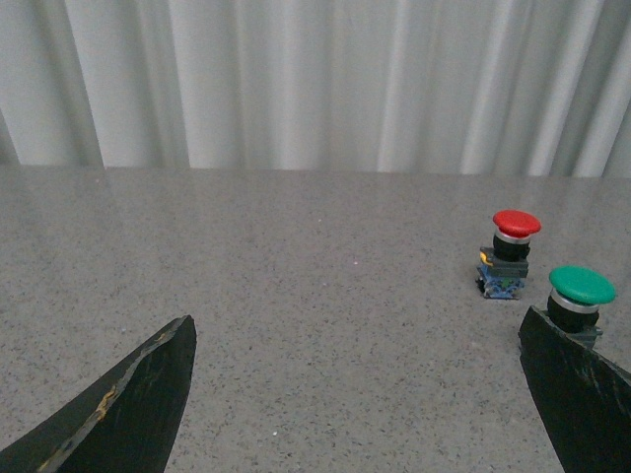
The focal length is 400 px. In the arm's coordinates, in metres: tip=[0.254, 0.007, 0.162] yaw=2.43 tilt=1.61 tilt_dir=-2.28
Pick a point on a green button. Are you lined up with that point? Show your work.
Green button: pixel (580, 298)
Going straight down, the gripper lands: below the picture
Offset right in the picture ≈ 0.163 m
Offset up in the picture ≈ 0.126 m
Picture right, in the arm's axes = (cos(yaw), sin(yaw)) = (cos(2.43), sin(2.43)) = (-0.757, 0.653)
Picture up, in the arm's axes = (-sin(yaw), cos(yaw)) = (-0.653, -0.757)
Move = offset right * picture right + offset up * picture up = 0.163 * (-0.757, 0.653) + 0.126 * (-0.653, -0.757) = (-0.206, 0.011) m
New position = tip + move = (0.254, 0.007) + (-0.206, 0.011) = (0.048, 0.018) m
Length of the move = sqrt((-0.206)^2 + 0.011^2) = 0.206 m
Lined up (within 0.02 m)? 0.206 >= 0.02, so no
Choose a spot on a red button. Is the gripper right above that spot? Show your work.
Red button: pixel (510, 253)
Going straight down, the gripper lands: below the picture
Offset right in the picture ≈ 0.163 m
Offset up in the picture ≈ 0.218 m
Picture right, in the arm's axes = (cos(yaw), sin(yaw)) = (cos(2.43), sin(2.43)) = (-0.757, 0.653)
Picture up, in the arm's axes = (-sin(yaw), cos(yaw)) = (-0.653, -0.757)
Move = offset right * picture right + offset up * picture up = 0.163 * (-0.757, 0.653) + 0.218 * (-0.653, -0.757) = (-0.266, -0.059) m
New position = tip + move = (0.254, 0.007) + (-0.266, -0.059) = (-0.012, -0.052) m
Length of the move = sqrt((-0.266)^2 + (-0.059)^2) = 0.272 m
Lined up (within 0.02 m)? 0.272 >= 0.02, so no
